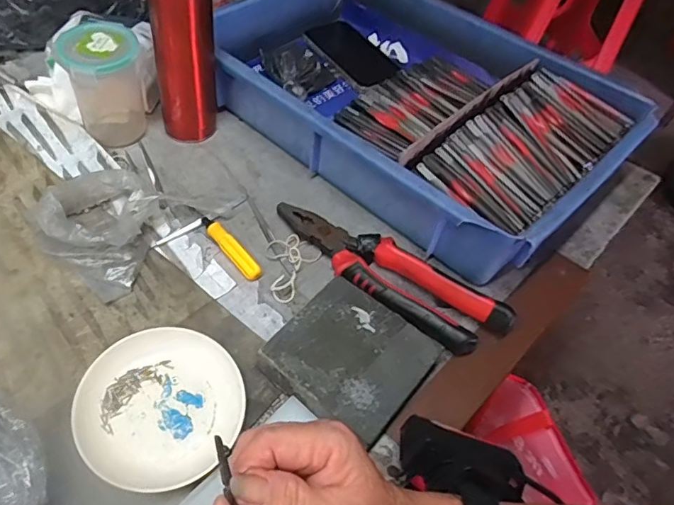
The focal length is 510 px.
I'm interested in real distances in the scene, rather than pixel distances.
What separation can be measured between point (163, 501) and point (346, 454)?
0.490 feet

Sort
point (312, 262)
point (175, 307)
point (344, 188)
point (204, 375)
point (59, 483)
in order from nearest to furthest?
point (59, 483) → point (204, 375) → point (175, 307) → point (312, 262) → point (344, 188)

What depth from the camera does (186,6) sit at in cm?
46.0

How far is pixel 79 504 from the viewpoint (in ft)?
1.036

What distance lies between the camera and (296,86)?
0.593 m

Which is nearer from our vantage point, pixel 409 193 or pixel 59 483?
pixel 59 483

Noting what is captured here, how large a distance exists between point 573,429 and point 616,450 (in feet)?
0.276

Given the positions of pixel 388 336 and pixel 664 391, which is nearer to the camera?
pixel 388 336

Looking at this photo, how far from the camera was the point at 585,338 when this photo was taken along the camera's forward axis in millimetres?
1281

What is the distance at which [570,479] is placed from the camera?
2.801ft

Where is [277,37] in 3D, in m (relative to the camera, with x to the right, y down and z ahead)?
(-0.083, -0.283, 0.683)

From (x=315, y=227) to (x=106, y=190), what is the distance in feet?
0.683

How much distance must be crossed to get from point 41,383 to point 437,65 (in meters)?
0.571

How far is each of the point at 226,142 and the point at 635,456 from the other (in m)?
1.050

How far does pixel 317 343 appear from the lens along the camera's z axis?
389mm

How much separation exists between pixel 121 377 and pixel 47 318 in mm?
89

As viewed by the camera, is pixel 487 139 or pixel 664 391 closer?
pixel 487 139

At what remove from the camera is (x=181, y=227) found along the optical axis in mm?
478

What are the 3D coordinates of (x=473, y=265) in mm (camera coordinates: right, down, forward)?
(117, 12, 476)

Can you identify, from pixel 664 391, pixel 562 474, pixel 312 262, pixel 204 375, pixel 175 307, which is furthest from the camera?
pixel 664 391

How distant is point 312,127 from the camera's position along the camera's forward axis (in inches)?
19.31

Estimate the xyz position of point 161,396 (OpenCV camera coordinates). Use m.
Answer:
(-0.132, 0.107, 0.366)

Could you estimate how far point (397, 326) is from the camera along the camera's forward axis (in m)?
0.415
